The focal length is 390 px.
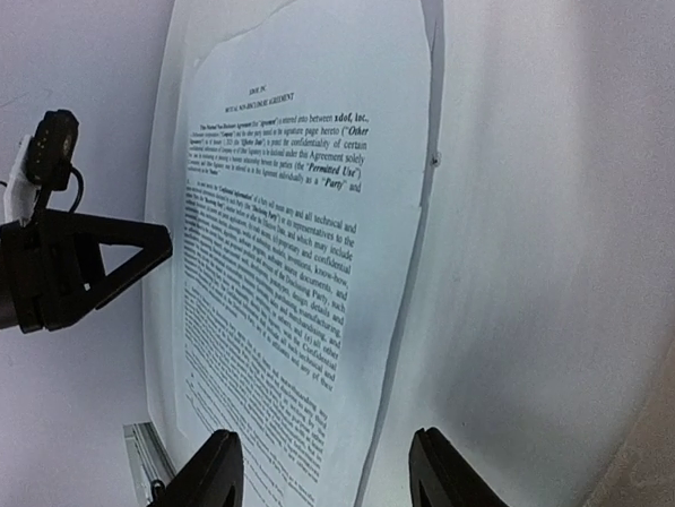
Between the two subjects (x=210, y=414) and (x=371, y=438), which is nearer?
(x=371, y=438)

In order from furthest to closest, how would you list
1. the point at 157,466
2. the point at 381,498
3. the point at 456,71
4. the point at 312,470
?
1. the point at 157,466
2. the point at 312,470
3. the point at 381,498
4. the point at 456,71

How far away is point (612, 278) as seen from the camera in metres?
0.064

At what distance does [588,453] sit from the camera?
65 millimetres

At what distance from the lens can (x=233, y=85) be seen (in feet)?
0.627

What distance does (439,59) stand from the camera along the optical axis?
0.093 m

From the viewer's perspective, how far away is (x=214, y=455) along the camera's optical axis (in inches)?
3.06

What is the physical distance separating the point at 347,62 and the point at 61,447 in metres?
0.523

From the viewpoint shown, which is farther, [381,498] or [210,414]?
[210,414]

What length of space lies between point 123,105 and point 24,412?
14.40 inches

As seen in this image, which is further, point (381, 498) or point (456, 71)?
point (381, 498)

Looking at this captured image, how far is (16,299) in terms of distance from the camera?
0.545 ft

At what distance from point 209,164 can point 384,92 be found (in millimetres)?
140

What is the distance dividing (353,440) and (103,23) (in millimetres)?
418

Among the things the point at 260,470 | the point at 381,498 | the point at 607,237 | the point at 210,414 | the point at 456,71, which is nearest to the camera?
the point at 607,237

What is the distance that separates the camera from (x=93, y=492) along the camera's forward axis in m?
0.396

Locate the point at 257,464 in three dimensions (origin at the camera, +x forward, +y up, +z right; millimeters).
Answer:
(185, -114, -43)

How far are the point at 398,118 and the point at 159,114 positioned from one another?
0.971 ft

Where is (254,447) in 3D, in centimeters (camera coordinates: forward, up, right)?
(18.6, -10.3, -4.3)

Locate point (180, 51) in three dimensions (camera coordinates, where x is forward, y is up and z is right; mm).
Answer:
(280, 171, -132)

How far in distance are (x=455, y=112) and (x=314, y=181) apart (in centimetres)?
5.9

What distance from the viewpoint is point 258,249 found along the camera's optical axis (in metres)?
0.170

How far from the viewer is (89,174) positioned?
0.332 meters
